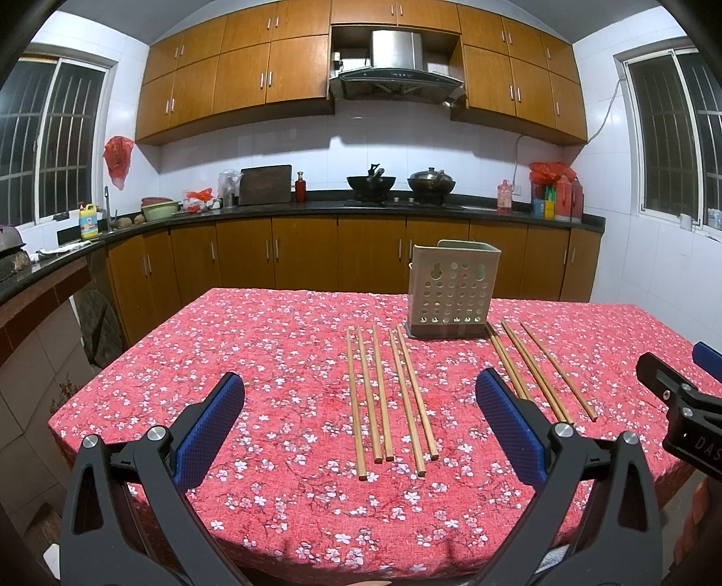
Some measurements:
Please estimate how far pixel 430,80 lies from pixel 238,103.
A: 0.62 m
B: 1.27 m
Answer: B: 1.27 m
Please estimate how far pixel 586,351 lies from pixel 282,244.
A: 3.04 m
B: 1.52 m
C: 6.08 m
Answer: B: 1.52 m
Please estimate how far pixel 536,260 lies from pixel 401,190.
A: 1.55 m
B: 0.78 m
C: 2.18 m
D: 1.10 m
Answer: D: 1.10 m
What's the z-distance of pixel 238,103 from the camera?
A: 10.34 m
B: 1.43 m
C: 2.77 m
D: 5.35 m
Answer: B: 1.43 m
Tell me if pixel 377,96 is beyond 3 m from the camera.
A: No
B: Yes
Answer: A: No
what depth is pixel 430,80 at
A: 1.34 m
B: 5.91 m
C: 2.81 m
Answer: A: 1.34 m
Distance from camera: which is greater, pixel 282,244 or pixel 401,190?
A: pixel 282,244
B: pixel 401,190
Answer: B: pixel 401,190
